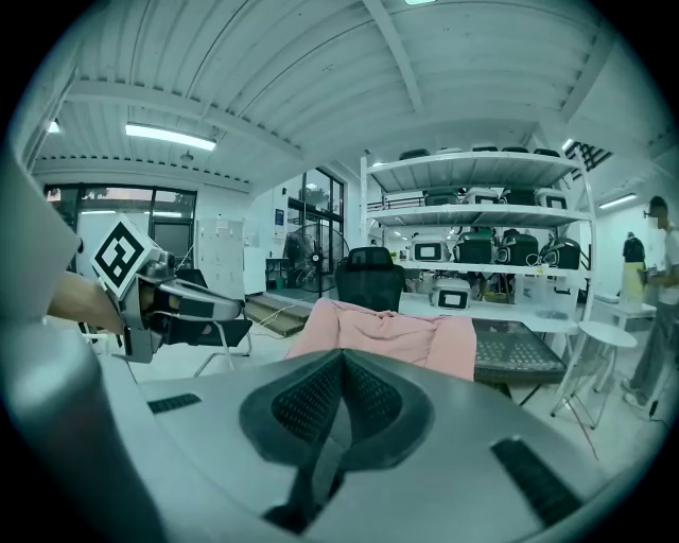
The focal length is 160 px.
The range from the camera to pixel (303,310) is 2.64 metres.
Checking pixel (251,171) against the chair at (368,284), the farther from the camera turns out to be pixel (251,171).
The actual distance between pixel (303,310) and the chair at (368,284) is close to 1.76 metres.
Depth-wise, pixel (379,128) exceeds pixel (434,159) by 0.66 metres.
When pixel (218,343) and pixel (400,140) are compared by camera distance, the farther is pixel (400,140).
